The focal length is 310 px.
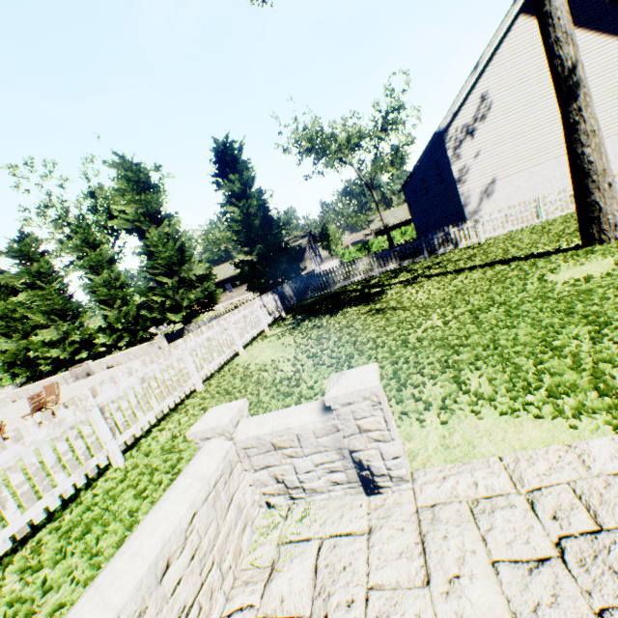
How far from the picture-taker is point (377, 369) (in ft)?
8.72

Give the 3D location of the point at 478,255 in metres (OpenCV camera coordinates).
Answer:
(6.43, -2.03, 11.73)

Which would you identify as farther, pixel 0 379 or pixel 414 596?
pixel 0 379

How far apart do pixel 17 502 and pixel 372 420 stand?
6.42 m

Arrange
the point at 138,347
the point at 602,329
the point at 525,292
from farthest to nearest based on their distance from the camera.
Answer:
the point at 138,347 > the point at 525,292 > the point at 602,329

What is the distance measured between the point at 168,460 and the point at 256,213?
19157 millimetres

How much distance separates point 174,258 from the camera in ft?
71.6

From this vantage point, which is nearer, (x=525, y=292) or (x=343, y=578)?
(x=343, y=578)

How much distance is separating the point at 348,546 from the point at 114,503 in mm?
3512

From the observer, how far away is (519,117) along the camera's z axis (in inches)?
593

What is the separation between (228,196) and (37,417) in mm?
15973

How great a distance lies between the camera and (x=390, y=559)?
2.06 metres

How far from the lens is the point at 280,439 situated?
2732mm

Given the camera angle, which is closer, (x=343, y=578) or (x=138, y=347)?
(x=343, y=578)

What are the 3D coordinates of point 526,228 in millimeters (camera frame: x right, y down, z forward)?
(10003, -3704, 14195)

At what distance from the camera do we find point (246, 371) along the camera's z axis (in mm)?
7934

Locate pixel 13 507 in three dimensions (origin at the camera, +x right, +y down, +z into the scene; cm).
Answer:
(-367, 246, 383)

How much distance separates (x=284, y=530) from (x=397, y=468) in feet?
3.58

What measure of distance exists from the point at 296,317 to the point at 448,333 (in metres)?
8.61

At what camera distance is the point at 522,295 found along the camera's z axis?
19.6 ft

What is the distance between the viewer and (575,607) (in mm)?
1512

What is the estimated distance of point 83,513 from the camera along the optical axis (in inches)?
163

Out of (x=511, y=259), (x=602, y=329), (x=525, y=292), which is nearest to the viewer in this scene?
(x=602, y=329)
